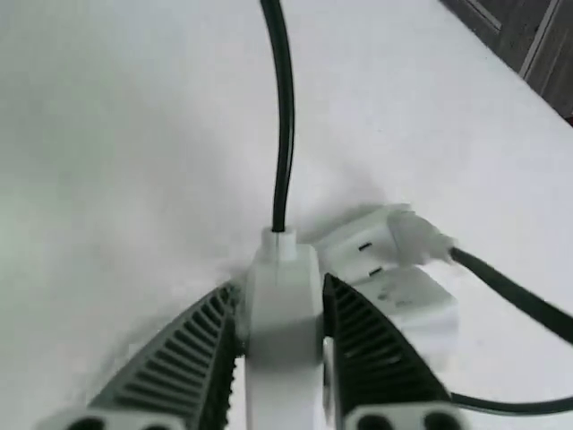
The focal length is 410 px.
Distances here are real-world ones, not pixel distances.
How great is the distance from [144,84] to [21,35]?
44 mm

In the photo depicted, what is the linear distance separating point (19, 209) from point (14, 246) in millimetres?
13

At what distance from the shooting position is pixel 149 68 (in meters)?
0.16

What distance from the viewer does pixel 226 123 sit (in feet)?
0.54

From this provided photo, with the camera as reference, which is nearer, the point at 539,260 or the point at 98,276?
the point at 98,276

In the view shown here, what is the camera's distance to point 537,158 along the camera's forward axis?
0.20 meters

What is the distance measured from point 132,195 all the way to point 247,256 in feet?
0.17

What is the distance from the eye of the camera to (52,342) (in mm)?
145

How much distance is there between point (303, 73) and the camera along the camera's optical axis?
0.17 metres

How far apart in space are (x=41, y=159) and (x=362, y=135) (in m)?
0.13

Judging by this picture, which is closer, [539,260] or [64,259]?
[64,259]

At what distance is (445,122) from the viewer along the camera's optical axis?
19.1 centimetres

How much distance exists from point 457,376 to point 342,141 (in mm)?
116

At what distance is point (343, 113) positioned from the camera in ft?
0.59

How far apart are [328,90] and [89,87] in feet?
0.32

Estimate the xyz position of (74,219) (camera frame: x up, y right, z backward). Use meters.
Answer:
(-0.004, -0.073, -0.148)

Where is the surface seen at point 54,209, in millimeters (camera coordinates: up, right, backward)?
(0, -80, -146)

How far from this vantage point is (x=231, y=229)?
164 millimetres

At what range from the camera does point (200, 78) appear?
0.16 metres

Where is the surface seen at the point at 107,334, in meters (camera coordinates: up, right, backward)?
(-0.046, -0.063, -0.150)
